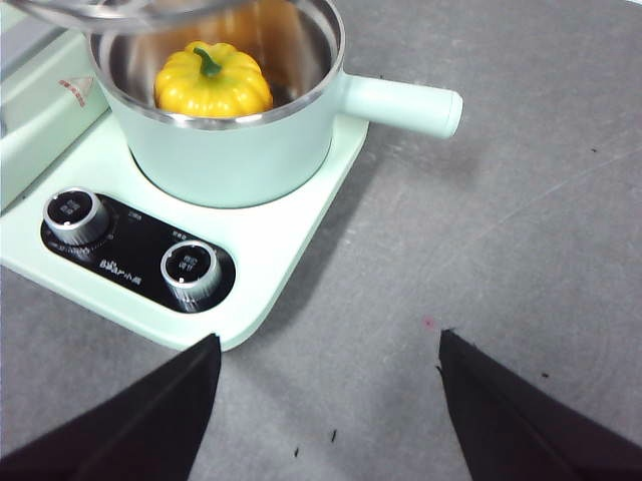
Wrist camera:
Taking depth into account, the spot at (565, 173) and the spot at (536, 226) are 7cm apart.
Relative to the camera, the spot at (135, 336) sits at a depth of 32cm.
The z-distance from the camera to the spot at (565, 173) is 43cm.
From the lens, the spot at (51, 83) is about 31cm away.
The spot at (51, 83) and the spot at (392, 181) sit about 27cm from each other.
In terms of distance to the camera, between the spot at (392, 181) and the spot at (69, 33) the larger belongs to the spot at (392, 181).
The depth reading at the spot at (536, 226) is 40cm.
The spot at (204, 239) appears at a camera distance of 30cm.
